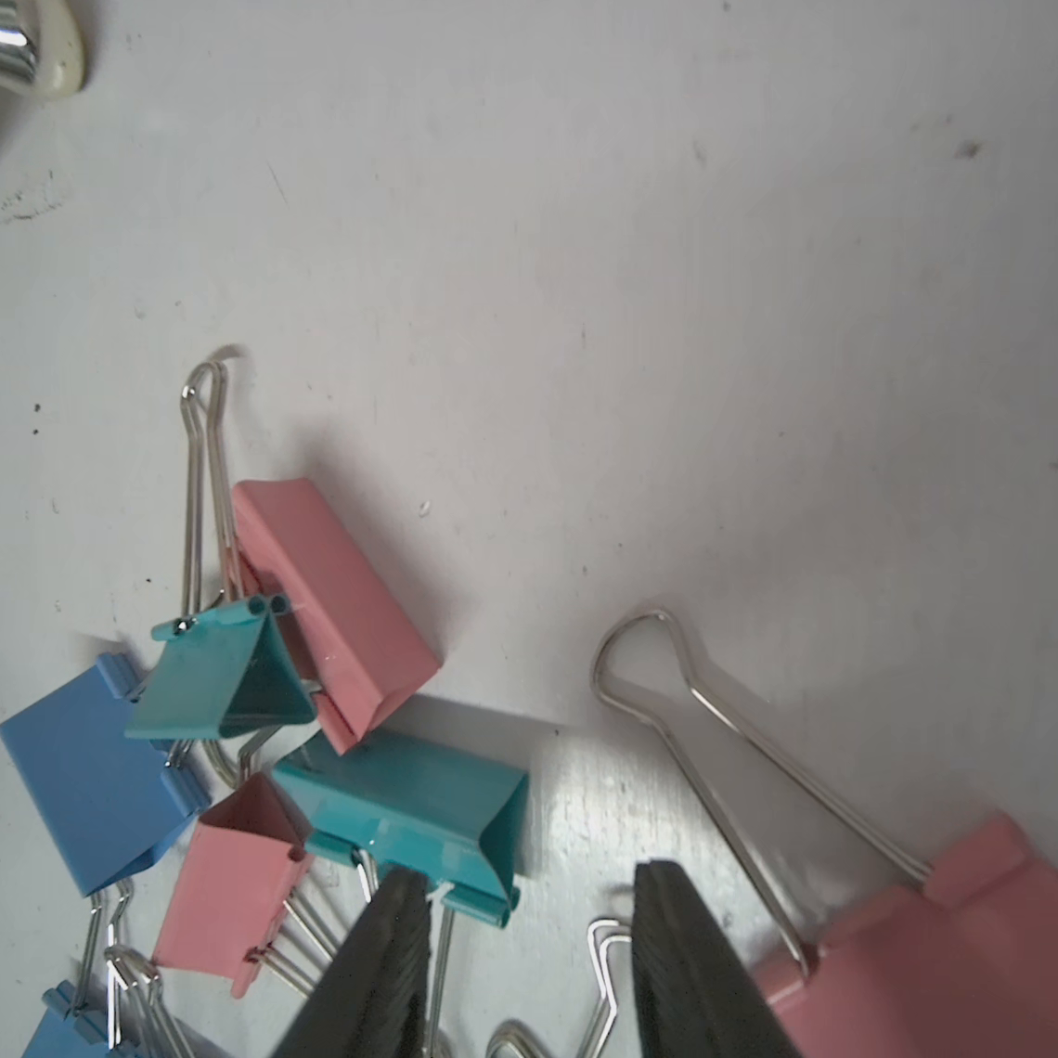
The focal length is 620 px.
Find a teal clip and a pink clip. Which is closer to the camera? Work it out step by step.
Teal clip: at (404, 806), depth ≈ 11.2 cm
Pink clip: at (981, 954), depth ≈ 8.5 cm
Depths: 8.5 < 11.2
Answer: pink clip
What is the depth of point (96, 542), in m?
0.174
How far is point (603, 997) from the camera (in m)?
0.117
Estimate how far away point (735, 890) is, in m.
0.103
